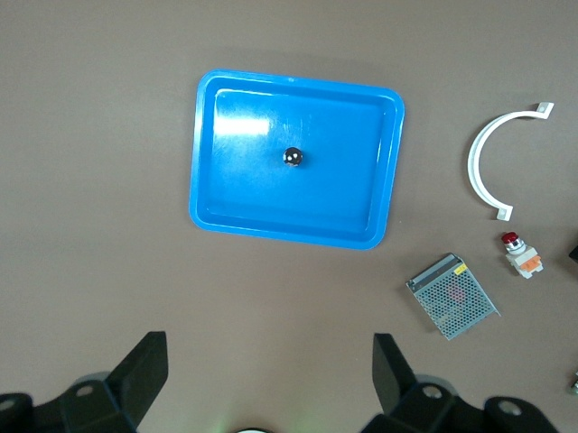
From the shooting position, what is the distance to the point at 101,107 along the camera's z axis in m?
0.597

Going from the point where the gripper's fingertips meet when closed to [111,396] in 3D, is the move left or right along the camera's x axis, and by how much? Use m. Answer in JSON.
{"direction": "left", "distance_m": 0.043}

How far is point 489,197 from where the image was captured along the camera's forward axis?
581 mm

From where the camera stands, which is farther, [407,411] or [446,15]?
[446,15]

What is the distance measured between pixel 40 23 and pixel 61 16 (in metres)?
0.039

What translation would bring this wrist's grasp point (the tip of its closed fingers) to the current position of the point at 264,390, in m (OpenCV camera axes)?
(-0.044, 0.270, 0.517)

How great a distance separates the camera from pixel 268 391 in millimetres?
681

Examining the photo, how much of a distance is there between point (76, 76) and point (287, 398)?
0.700m

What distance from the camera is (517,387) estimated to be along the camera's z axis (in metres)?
0.660

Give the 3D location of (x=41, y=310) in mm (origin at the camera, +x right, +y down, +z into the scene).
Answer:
(-482, 174, 669)

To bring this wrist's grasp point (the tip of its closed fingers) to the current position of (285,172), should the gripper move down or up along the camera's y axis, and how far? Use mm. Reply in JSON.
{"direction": "up", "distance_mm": 144}

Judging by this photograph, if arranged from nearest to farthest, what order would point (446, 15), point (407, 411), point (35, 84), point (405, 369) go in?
point (407, 411) < point (405, 369) < point (446, 15) < point (35, 84)

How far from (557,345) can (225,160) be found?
0.695 metres

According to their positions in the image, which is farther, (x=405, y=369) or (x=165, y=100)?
(x=165, y=100)

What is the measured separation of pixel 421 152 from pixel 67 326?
0.733 m

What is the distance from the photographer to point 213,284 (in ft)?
2.120

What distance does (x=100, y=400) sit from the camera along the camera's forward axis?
0.326ft

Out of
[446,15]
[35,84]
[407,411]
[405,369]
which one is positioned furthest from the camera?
[35,84]

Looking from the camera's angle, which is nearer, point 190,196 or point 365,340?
point 190,196

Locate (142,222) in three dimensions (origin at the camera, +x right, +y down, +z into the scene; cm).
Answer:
(-27.0, 0.4, 63.0)

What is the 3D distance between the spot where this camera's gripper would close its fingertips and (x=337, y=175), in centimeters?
46.8

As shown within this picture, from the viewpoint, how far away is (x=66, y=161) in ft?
2.019

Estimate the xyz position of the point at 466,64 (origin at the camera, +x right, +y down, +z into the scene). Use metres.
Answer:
(0.284, -0.254, 0.564)

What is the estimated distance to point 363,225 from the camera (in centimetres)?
61.4

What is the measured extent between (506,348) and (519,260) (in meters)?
0.183

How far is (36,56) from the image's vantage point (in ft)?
1.923

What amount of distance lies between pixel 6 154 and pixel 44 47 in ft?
0.655
